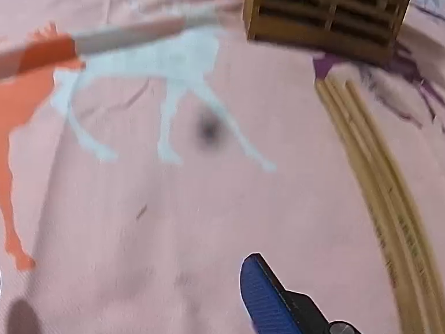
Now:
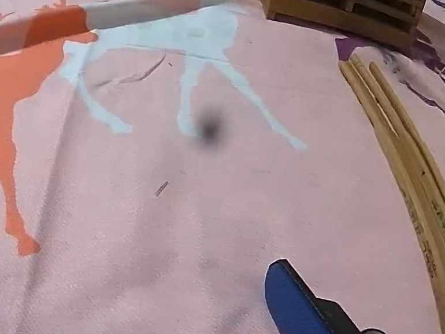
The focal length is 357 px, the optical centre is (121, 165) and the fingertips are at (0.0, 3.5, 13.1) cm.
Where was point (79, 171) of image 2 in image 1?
[69, 197]
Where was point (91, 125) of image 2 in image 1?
[79, 153]
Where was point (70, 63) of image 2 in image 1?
[60, 92]
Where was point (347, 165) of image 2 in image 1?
[316, 185]
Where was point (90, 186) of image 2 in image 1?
[79, 210]
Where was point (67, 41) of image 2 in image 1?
[57, 69]
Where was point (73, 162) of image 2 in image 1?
[63, 188]
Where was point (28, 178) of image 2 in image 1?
[24, 202]
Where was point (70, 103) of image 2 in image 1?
[61, 132]
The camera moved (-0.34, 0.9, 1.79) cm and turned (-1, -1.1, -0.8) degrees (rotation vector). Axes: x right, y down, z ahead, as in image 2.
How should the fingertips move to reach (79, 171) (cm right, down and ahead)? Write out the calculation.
Same point in image 1: (69, 197)
Lens distortion: small
Without the rotation = (69, 197) rotated by (1, 1.1, 0.8) degrees = (76, 190)
Shift in y = 190 − 171 = 19 px
Pixels from centre = 190 − 165 = 25 px
Depth = (focal length × move down − pixels from centre × move ahead) / shift = (357 × 0.9 − 25 × 1.79) / 19 = (321.3 − 44.75) / 19 = 276.55 / 19 = 14.6 cm
Right of the camera = (x − centre x) × depth / focal length = (79 − 121) × 14.6 / 357 = -1.7 cm
Down from the camera = (y − centre y) × depth / focal length = (171 − 165) × 14.6 / 357 = 0.2 cm
From the fingertips = (right, down, depth) − fingertips = (-1.7, 0.2, 14.6) − (0.0, 3.5, 13.1) = (-1.7, -3.3, 1.5) cm
Would closing now pinch that exact spot? no
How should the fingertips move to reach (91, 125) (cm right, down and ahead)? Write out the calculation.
Same point in image 1: (79, 153)
Lens distortion: small
Without the rotation = (79, 153) rotated by (1, 1.1, 0.8) degrees = (86, 146)
Shift in y = 146 − 125 = 21 px
Pixels from centre = 146 − 165 = -19 px
Depth = (focal length × move down − pixels from centre × move ahead) / shift = (357 × 0.9 − (-19) × 1.79) / 21 = (321.3 − (-34.01)) / 21 = 355.31 / 21 = 16.9 cm
Right of the camera = (x − centre x) × depth / focal length = (91 − 121) × 16.9 / 357 = -1.4 cm
Down from the camera = (y − centre y) × depth / focal length = (125 − 165) × 16.9 / 357 = -1.9 cm
From the fingertips = (right, down, depth) − fingertips = (-1.4, -1.9, 16.9) − (0.0, 3.5, 13.1) = (-1.4, -5.4, 3.8) cm
Would closing now pinch that exact spot? no
